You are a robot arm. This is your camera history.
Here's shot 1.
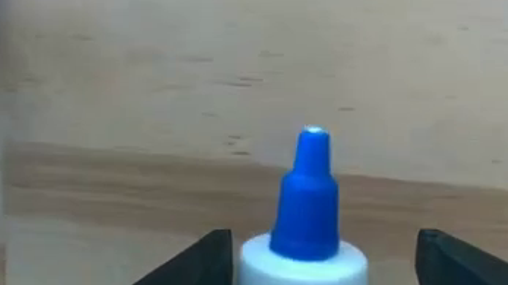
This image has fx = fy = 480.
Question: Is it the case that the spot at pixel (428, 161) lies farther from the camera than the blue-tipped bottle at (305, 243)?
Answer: Yes

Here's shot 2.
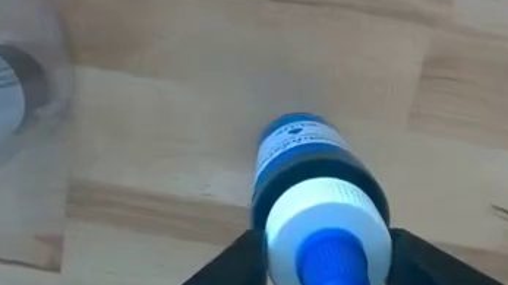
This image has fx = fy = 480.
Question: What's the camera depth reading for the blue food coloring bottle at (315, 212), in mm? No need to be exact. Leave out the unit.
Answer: 93

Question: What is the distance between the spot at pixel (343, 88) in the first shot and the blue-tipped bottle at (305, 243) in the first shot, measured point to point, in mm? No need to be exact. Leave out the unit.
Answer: 39

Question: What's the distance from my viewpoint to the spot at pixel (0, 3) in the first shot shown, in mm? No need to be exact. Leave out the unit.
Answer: 113

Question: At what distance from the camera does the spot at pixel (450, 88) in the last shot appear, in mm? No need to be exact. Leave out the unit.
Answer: 185

